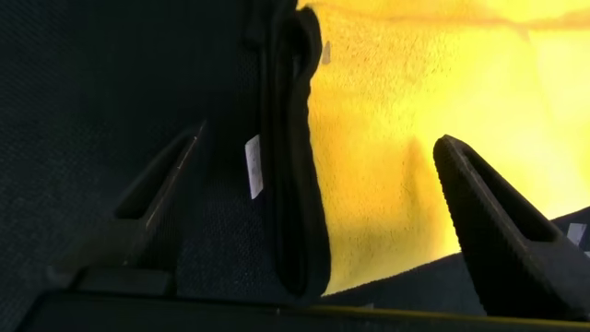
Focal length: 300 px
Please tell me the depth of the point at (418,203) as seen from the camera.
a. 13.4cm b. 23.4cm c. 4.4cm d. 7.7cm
a
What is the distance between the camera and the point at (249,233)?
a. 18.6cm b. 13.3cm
b
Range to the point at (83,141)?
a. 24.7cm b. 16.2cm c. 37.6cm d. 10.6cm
d
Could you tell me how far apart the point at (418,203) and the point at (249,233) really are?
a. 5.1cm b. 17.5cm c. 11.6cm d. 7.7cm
d
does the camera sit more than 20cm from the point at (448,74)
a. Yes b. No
b
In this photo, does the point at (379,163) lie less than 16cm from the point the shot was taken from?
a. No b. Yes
b
